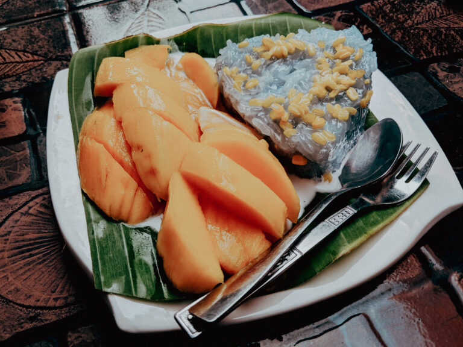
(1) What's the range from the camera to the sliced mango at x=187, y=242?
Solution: The sliced mango at x=187, y=242 sits about 266 mm away.
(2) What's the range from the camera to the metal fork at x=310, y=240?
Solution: The metal fork at x=310, y=240 sits about 290 mm away.
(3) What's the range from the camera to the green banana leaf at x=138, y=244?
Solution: The green banana leaf at x=138, y=244 sits about 296 mm away.
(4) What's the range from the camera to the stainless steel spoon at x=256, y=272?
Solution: The stainless steel spoon at x=256, y=272 sits about 268 mm away.
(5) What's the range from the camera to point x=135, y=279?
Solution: Point x=135, y=279 sits about 282 mm away.
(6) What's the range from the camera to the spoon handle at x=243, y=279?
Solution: The spoon handle at x=243, y=279 sits about 268 mm away.
